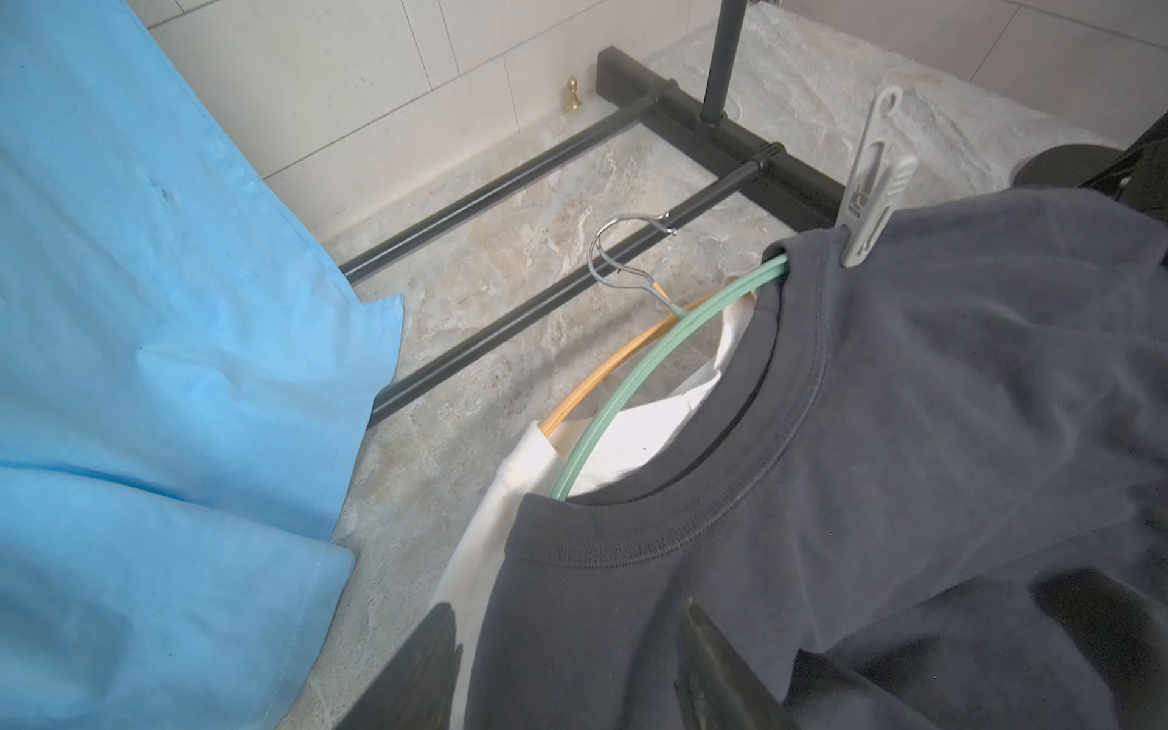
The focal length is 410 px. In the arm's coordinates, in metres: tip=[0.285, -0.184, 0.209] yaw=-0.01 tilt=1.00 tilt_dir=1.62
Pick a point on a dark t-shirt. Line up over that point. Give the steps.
Dark t-shirt: at (886, 473)
Where the gripper would land: (587, 622)
Offset right in the image ≈ 0.124 m
Offset up in the image ≈ 0.049 m
Image right, in the arm's axes = (cos(yaw), sin(yaw)) = (cos(-0.01), sin(-0.01)) = (1.000, -0.010)
Image up, in the arm's axes = (-sin(yaw), cos(yaw)) = (0.010, 1.000)
Move = offset right * image right + offset up * image up = 0.124 * (1.000, -0.010) + 0.049 * (0.010, 1.000) = (0.124, 0.048) m
New position = tip + move = (0.285, -0.184) + (0.124, 0.048) = (0.409, -0.136) m
Distance to move = sqrt(0.124^2 + 0.048^2) = 0.133 m
Already lined up (within 0.02 m)? 0.133 >= 0.02, so no
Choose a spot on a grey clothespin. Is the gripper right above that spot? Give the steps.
Grey clothespin: at (875, 183)
Where the gripper would land: (587, 622)
Offset right in the image ≈ 0.145 m
Offset up in the image ≈ 0.172 m
Image right, in the arm's axes = (cos(yaw), sin(yaw)) = (cos(-0.01), sin(-0.01)) = (1.000, -0.010)
Image up, in the arm's axes = (-sin(yaw), cos(yaw)) = (0.010, 1.000)
Move = offset right * image right + offset up * image up = 0.145 * (1.000, -0.010) + 0.172 * (0.010, 1.000) = (0.147, 0.171) m
New position = tip + move = (0.285, -0.184) + (0.147, 0.171) = (0.432, -0.013) m
Distance to move = sqrt(0.147^2 + 0.171^2) = 0.225 m
Lined up (within 0.02 m)? 0.225 >= 0.02, so no
